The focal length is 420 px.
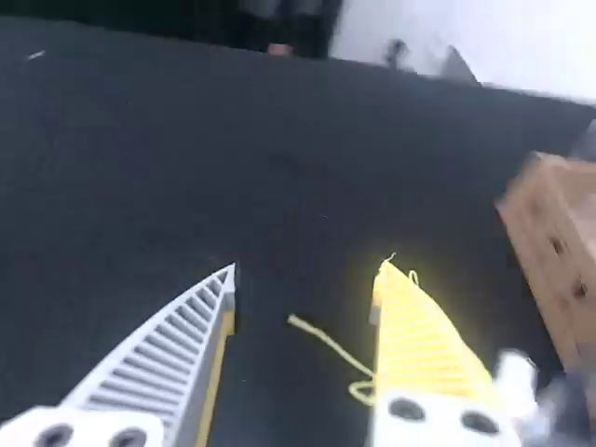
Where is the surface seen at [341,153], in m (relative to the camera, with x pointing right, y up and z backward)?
(0.042, 0.049, -0.327)

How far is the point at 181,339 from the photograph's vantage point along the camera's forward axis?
3.81 inches

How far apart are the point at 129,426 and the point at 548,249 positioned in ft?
0.861

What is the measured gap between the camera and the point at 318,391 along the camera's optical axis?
8.01 inches

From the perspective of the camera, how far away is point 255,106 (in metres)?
0.344

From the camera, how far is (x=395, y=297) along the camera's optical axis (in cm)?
11.6

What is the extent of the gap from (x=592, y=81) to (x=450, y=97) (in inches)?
24.26

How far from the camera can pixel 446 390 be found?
83 millimetres

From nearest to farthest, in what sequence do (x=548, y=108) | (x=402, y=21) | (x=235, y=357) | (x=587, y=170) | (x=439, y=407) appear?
(x=439, y=407) < (x=235, y=357) < (x=587, y=170) < (x=548, y=108) < (x=402, y=21)

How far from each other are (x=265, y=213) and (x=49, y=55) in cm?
22.8

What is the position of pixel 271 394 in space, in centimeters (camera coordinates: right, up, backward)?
(-0.7, -8.3, -19.8)

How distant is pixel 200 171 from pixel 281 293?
0.104m

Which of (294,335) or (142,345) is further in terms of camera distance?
(294,335)

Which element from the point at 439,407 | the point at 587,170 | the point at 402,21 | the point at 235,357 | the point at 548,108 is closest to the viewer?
the point at 439,407

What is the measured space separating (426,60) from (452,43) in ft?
0.492

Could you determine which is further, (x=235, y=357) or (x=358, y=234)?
(x=358, y=234)

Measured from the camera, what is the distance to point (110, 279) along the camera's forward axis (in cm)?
22.0

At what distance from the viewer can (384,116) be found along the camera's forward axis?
0.371 metres

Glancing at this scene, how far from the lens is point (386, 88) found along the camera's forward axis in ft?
1.325

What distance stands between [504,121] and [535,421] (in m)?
0.287

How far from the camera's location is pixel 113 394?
8.1cm

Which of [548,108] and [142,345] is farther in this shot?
[548,108]

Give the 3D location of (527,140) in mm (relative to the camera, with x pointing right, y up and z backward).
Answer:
(220, 70, -389)
